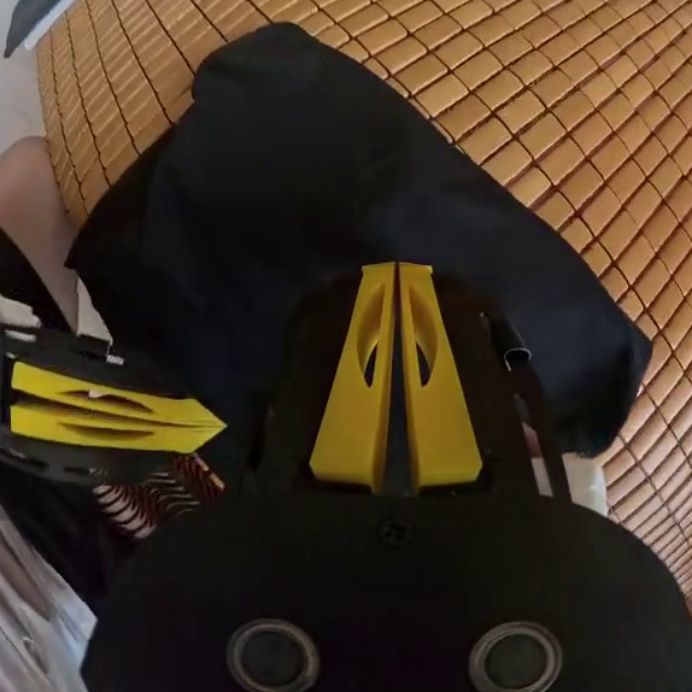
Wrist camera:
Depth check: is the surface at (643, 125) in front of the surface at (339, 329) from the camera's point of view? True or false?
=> false
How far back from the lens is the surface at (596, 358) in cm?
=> 18.8 cm
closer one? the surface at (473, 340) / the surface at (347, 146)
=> the surface at (473, 340)
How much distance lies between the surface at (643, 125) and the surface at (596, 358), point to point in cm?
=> 19.4 cm
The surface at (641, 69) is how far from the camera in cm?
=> 14.4 cm
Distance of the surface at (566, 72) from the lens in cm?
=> 16.1 cm
